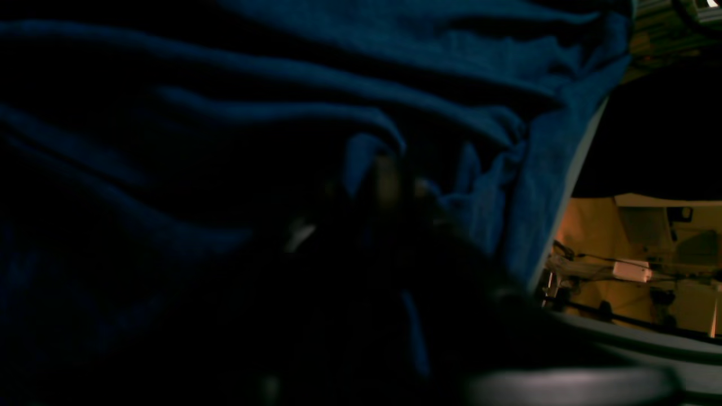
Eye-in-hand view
Input: Give me the range from the camera to point (x=580, y=238).
Output: Approximately 197.8 cm.
Input: Does the gap between the lens and point (x=169, y=89) exceed 20 cm?
Output: No.
Input: How far is point (x=137, y=179) from point (x=169, y=89)?
Output: Approximately 2.7 cm.
Input: depth check: point (x=326, y=79) beyond point (x=110, y=153)?
Output: Yes.
Input: Distance of point (x=98, y=150) from the lens?
Output: Approximately 8.0 cm.
Input: Estimate how far from the lens point (x=598, y=206) is.
Output: Approximately 214.0 cm.
Input: Can you measure point (x=326, y=79) to point (x=598, y=206)?
Output: Approximately 260.9 cm.
